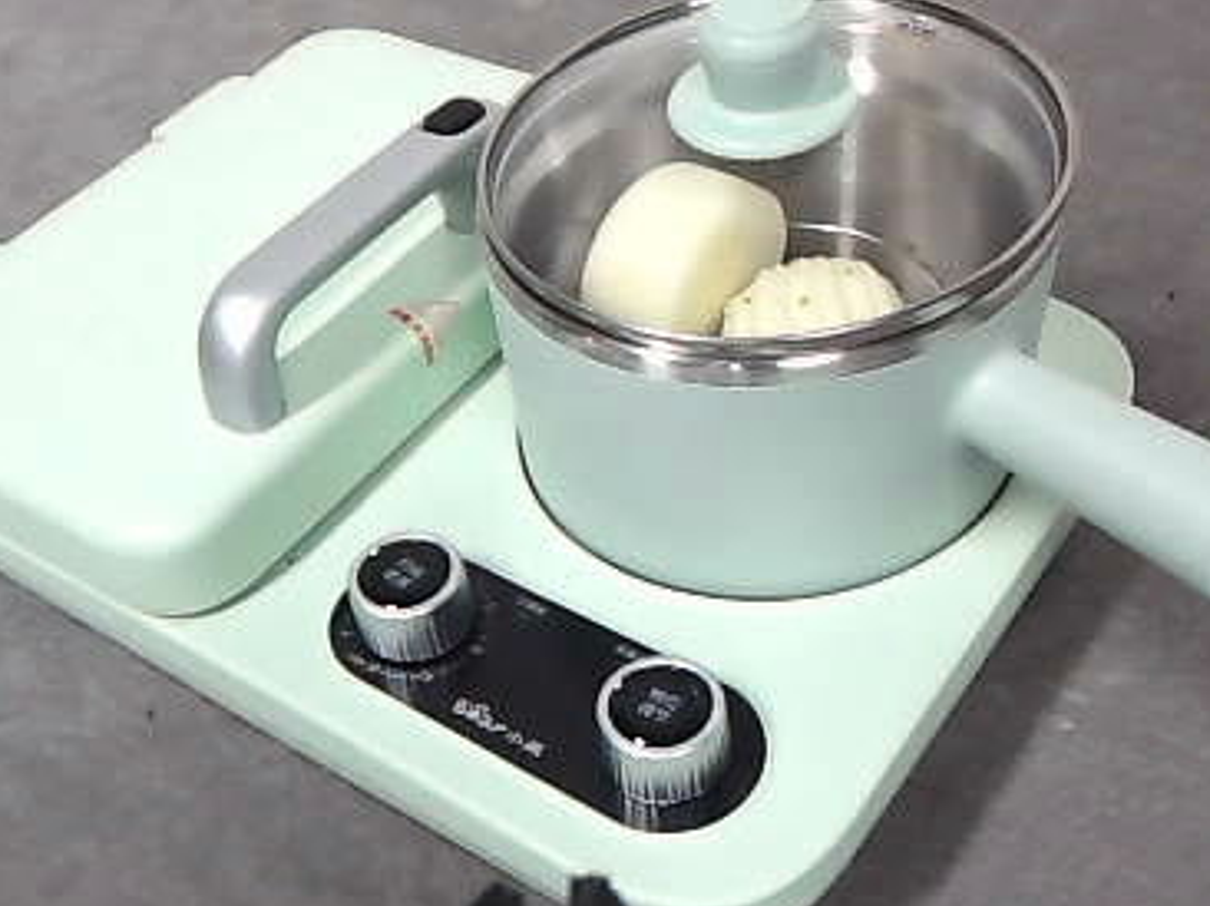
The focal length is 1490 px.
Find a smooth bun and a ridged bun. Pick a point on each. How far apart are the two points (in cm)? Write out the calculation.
Smooth bun: at (679, 243), depth ≈ 41.4 cm
Ridged bun: at (818, 295), depth ≈ 39.9 cm
Offset in the image plane ≈ 4.0 cm
Depth offset = 41.4 - 39.9 = 1.5 cm
Total distance = sqrt(offset in the image plane^2 + depth offset^2) = sqrt(4.0^2 + 1.5^2) = 4.3 cm
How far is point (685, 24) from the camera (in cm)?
42.4
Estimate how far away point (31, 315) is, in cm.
48.8
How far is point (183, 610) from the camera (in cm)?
43.3
